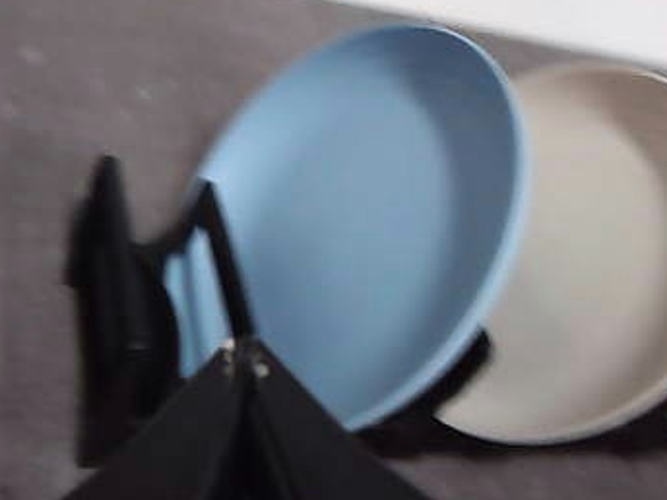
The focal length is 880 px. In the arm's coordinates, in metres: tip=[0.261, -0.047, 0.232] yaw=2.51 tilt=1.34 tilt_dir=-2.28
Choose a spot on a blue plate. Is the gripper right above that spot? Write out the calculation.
Blue plate: at (369, 177)
Spot straight below the gripper: below the image
Error right in the image ≈ 0.097 m
Error up in the image ≈ 0.253 m
Image right, in the arm's axes = (cos(yaw), sin(yaw)) = (cos(2.51), sin(2.51)) = (-0.807, 0.590)
Image up, in the arm's axes = (-sin(yaw), cos(yaw)) = (-0.590, -0.807)
Move = error right · image right + error up · image up = 0.097 · (-0.807, 0.590) + 0.253 · (-0.590, -0.807) = (-0.228, -0.147) m
Goal = tip + move = (0.261, -0.047) + (-0.228, -0.147) = (0.033, -0.194) m
Length of the move = √((-0.228)² + (-0.147)²) = 0.271 m
Lined up (within 0.02 m)? 0.271 ≥ 0.02, so no
